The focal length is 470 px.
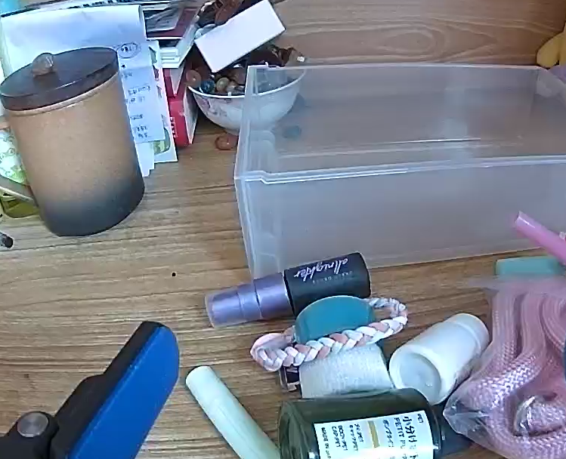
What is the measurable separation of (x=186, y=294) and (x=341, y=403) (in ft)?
0.45

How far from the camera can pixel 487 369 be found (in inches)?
6.99

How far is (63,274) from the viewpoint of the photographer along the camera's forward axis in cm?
28.8

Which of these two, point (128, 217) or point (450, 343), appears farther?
point (128, 217)

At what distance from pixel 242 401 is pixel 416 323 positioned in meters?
0.10

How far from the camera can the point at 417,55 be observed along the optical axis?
0.46m

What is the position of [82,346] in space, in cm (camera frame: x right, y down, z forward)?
(-11.5, 6.6, 24.1)

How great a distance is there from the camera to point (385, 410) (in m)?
0.15

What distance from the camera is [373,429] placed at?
5.80 inches

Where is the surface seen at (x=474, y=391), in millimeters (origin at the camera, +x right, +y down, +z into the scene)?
(74, 67, 168)

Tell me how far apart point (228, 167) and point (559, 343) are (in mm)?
280

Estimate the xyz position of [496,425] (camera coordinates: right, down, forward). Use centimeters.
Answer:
(8.0, 7.9, 15.7)

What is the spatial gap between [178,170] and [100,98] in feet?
0.39

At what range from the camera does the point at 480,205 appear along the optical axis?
24.7 cm

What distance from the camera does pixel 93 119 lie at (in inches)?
10.70

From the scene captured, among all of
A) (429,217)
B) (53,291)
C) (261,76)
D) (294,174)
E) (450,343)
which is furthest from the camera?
(261,76)

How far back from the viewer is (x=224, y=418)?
0.645ft

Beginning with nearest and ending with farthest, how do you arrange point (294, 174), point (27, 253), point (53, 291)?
point (294, 174) < point (53, 291) < point (27, 253)

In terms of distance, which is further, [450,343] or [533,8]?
[533,8]

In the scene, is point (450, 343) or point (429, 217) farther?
point (429, 217)

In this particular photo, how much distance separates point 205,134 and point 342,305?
0.28 m

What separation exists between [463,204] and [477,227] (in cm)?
2.5

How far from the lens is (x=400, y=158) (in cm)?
36.9
